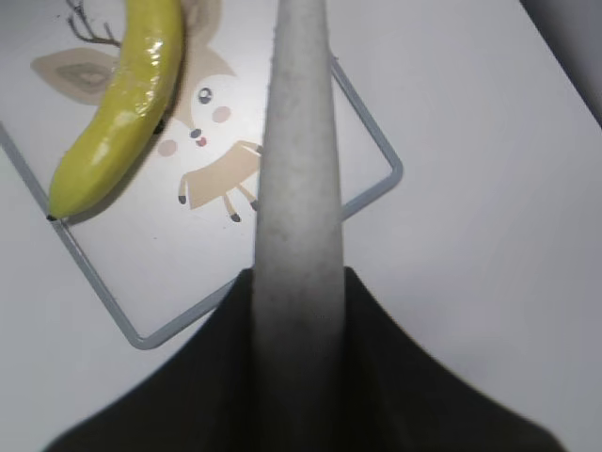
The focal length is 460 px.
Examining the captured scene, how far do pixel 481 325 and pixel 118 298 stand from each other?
0.254m

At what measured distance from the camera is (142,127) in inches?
11.87

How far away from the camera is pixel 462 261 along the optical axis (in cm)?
32.8

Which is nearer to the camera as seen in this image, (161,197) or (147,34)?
(147,34)

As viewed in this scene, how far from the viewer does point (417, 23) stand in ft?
1.073

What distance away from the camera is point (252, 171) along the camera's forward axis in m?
0.323

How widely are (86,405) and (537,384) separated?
0.316 metres

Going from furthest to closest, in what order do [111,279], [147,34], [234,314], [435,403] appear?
[111,279] → [147,34] → [234,314] → [435,403]

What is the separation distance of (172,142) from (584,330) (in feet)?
1.046

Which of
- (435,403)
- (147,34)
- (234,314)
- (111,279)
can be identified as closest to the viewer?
(435,403)

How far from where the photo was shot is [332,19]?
32.6 centimetres

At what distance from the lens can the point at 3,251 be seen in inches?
12.73

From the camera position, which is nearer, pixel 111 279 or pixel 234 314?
pixel 234 314

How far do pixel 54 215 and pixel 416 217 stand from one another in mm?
243

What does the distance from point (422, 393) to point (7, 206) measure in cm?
34.1

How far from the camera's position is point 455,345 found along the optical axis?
1.075ft

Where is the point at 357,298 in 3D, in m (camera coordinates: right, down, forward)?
(0.012, 0.020, 0.101)

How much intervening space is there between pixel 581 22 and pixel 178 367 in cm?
36.7

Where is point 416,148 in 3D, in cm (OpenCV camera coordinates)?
(8.1, -4.3, 32.9)

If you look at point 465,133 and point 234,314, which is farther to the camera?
point 465,133

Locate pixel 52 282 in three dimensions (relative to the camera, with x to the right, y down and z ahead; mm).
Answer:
(-174, 52, 324)

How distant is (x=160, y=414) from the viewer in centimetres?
6.2

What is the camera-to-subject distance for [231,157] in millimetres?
323
